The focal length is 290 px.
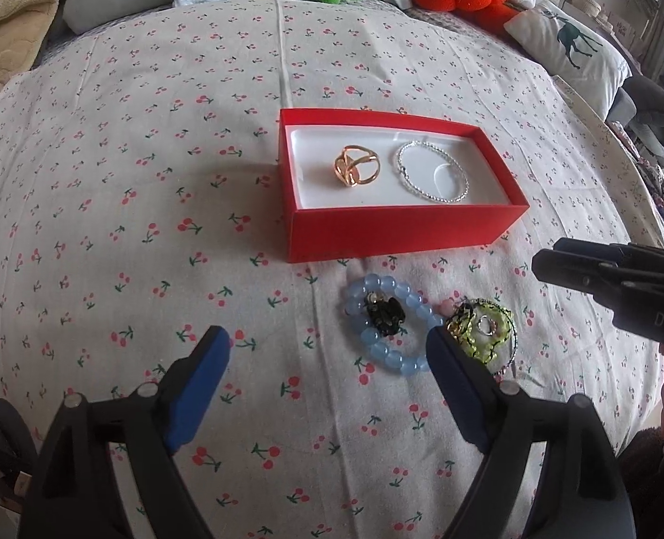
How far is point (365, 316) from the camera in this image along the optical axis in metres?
0.183

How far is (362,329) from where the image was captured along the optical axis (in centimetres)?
17.9

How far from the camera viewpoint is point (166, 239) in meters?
0.172

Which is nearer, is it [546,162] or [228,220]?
[228,220]

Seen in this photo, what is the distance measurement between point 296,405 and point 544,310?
0.728ft

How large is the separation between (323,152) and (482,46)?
1.754ft

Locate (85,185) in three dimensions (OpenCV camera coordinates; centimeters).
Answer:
(-21.6, -7.0, 17.7)

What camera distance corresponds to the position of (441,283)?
0.661 ft

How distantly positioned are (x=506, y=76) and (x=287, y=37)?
1.296 ft

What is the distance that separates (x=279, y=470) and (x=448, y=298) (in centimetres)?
16.0

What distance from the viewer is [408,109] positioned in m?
0.270

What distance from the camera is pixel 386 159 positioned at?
0.650 ft

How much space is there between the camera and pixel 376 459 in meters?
0.139

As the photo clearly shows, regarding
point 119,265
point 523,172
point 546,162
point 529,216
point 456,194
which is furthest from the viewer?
point 546,162

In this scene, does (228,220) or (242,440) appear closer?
(242,440)

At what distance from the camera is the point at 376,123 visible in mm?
199

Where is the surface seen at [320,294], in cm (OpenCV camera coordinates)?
(-0.7, 1.6, 18.3)

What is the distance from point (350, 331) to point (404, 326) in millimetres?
37

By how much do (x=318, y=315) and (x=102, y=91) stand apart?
38.3 cm

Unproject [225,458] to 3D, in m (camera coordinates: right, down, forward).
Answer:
(-0.058, 0.106, 0.127)

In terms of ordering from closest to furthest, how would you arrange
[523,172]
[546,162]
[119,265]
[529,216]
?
[119,265]
[529,216]
[523,172]
[546,162]

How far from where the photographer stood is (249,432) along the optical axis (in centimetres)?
13.8

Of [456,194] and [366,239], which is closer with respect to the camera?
[366,239]
